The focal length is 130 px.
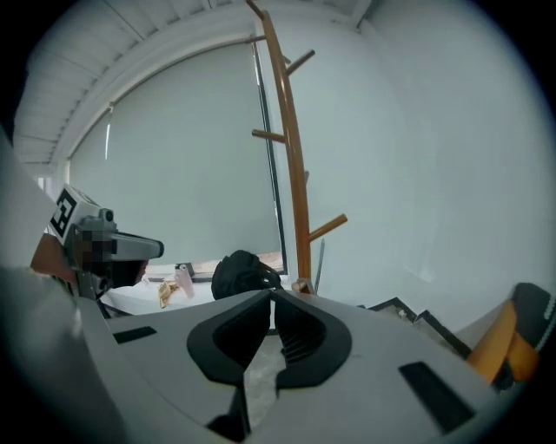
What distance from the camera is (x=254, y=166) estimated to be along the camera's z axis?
31.72 inches

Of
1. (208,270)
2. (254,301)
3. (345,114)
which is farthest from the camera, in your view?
(208,270)

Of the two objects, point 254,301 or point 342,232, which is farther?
point 342,232

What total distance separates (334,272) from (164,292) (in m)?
1.353

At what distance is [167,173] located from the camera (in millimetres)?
752

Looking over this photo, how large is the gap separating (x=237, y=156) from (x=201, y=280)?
1034 mm

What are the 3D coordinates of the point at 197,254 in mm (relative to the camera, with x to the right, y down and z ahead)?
(-634, 247, 926)

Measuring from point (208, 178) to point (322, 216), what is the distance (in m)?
0.759

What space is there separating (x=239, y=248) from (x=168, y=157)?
2.822 ft

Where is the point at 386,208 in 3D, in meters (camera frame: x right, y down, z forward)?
(0.651, -0.089, 0.660)

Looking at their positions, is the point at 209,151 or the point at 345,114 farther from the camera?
the point at 209,151

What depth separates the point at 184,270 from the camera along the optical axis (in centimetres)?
81.2

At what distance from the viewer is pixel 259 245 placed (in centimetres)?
95.1

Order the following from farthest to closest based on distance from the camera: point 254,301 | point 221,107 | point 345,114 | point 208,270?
point 208,270, point 221,107, point 345,114, point 254,301

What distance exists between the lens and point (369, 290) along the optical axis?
2.583 feet

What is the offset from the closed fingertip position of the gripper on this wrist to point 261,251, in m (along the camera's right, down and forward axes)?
(-0.115, 0.156, 0.856)

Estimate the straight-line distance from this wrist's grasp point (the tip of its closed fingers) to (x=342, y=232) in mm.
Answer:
688

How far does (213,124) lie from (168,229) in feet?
2.759

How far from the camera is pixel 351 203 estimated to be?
0.656m

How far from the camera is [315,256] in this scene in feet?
2.349

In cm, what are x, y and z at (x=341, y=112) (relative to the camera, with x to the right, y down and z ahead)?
(34.0, -59.6, 53.8)

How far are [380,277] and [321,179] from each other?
32.13 inches

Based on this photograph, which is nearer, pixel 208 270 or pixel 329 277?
pixel 329 277

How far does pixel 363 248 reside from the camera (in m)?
0.712

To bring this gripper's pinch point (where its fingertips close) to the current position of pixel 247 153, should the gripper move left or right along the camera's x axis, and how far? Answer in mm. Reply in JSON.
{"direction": "left", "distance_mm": 194}

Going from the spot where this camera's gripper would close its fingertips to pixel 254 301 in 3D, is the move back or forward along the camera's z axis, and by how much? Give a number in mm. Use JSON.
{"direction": "back", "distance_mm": 24}

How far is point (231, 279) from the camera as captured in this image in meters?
0.711
